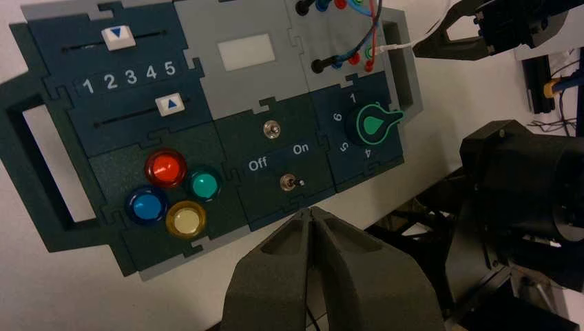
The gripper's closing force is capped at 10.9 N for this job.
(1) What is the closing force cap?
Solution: The closing force is capped at 10.9 N.
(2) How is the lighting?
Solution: The lighting is rather dim, with dark shadows on the right side.
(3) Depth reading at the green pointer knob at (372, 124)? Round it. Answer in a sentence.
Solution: That's 31 centimetres.
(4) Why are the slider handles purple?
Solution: They aren't purple; the slider handles are white with blue arrows.
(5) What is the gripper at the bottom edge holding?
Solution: It doesn't appear to be holding anything; its dark fingers look closed.
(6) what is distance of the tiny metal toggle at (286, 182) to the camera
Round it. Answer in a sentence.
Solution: I'd say 29 centimetres.
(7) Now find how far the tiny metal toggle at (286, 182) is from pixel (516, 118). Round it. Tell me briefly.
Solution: Straight line: 54 centimetres.
